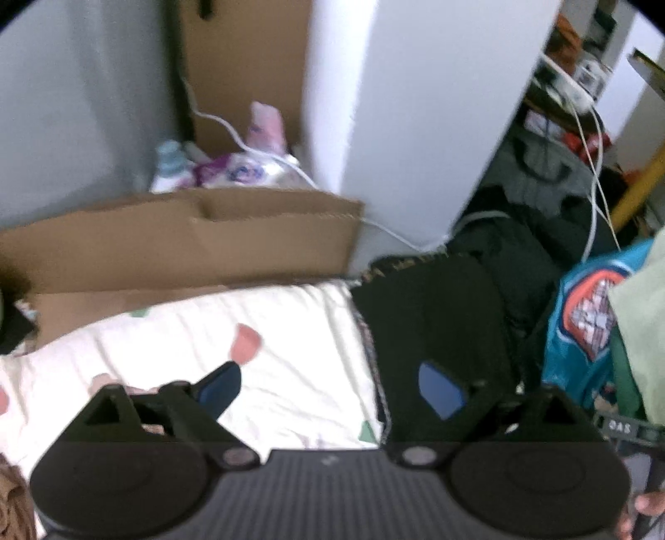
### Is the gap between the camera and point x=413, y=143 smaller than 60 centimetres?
yes

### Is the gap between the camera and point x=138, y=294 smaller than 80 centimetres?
yes

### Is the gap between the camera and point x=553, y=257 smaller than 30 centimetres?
no

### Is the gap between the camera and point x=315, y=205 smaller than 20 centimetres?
no

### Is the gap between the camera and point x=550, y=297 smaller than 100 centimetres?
yes

